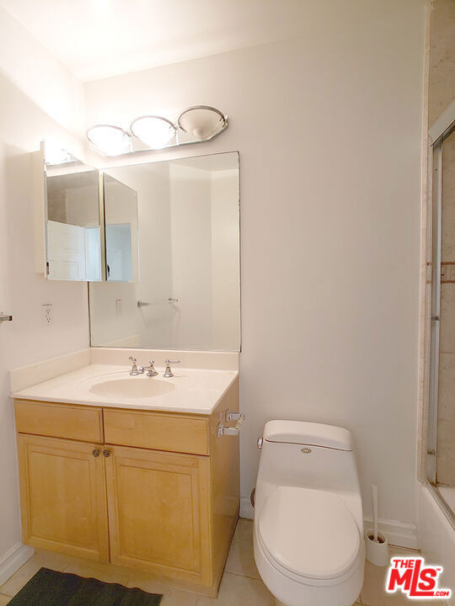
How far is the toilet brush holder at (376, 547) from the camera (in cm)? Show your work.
Edge pixels: (378, 532), (380, 567)
Physical size across the line of sight ≈ 16.2 cm
Size in the image = sqrt((380 - 378)^2 + (567 - 532)^2) = 35 px
Focal length ≈ 300 px
Depth = focal length * physical size / size in the image = 300 * 16.2 / 35 = 138.9 cm
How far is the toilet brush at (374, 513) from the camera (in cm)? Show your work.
Edge pixels: (374, 485), (375, 542)
Physical size across the line of sight ≈ 26.8 cm
Size in the image = sqrt((375 - 374)^2 + (542 - 485)^2) = 57 px
Depth = focal length * physical size / size in the image = 300 * 26.8 / 57 = 141.1 cm
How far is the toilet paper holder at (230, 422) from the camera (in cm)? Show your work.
Edge pixels: (217, 424), (242, 424)
Physical size across the line of sight ≈ 10.8 cm
Size in the image = 242 - 217 = 25 px
Depth = focal length * physical size / size in the image = 300 * 10.8 / 25 = 129.6 cm
